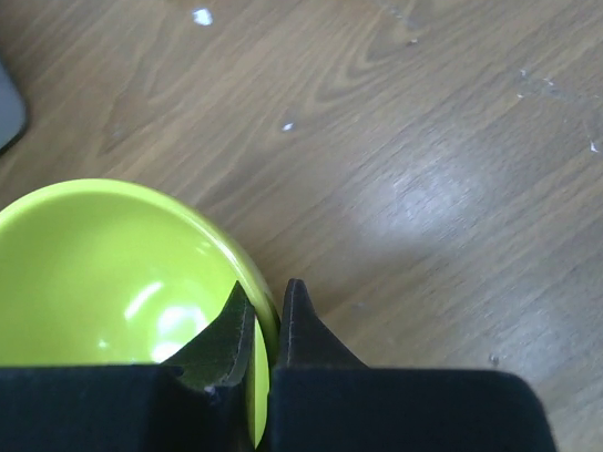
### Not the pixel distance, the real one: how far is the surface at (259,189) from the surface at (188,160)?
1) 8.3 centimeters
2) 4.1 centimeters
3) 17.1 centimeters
2

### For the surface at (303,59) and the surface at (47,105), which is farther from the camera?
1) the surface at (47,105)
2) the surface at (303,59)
1

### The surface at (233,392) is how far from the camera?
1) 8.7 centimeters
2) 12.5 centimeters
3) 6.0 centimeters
3

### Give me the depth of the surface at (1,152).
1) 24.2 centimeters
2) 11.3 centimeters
1

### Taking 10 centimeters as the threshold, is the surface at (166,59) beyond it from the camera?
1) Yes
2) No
1

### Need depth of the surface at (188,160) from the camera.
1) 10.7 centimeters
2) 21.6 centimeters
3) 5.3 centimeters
2

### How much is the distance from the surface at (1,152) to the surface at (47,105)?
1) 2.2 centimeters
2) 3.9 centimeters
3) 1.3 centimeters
2

